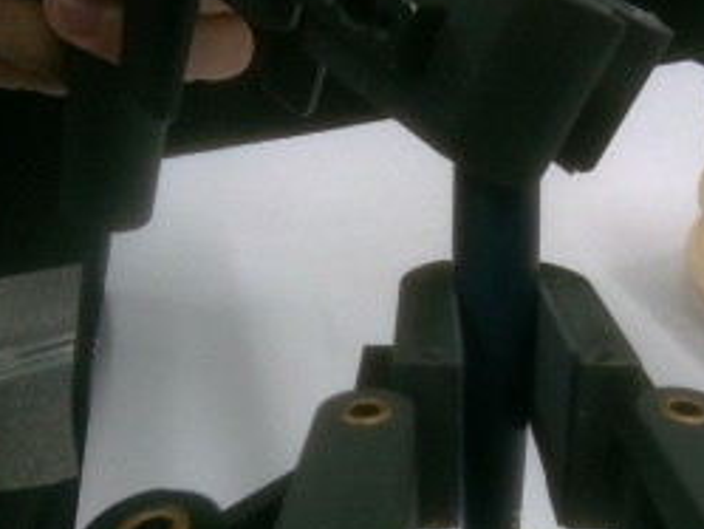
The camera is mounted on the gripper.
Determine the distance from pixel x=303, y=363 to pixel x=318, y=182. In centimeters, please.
16.6
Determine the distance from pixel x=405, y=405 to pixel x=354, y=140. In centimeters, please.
40.9
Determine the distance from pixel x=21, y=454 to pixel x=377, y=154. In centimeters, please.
103.0
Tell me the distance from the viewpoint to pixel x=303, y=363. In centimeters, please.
27.8
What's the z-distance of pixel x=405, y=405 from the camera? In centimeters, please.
6.6
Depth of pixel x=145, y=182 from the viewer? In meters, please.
0.201
